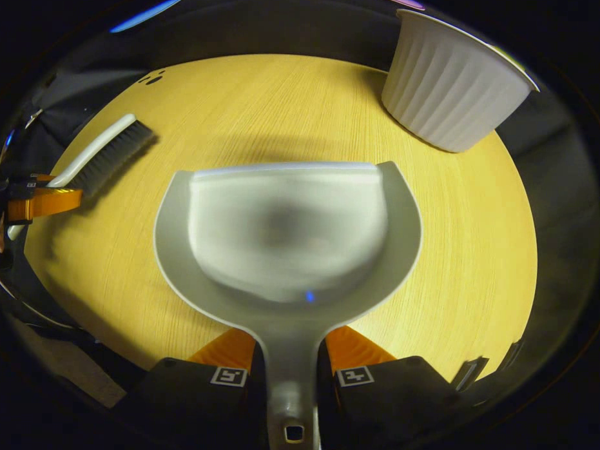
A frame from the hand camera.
Q: What's the front-to-back distance from the spot at (303, 309) to the dustpan at (289, 229), relative to the camera, in centimetres? Round it. Write numbers in words.
A: Three centimetres.
Q: Can you tell if the spot at (461, 175) is more than 12 centimetres away from the camera? True or false?
A: True.
Q: distance from camera to the spot at (365, 360), in centimetres? Round it. Write numbers in words.
A: Eight centimetres.
Q: Could you estimate how far the spot at (394, 131) is from the camera, in centimetres? Round it. Write numbers in words.
A: Twenty-seven centimetres.
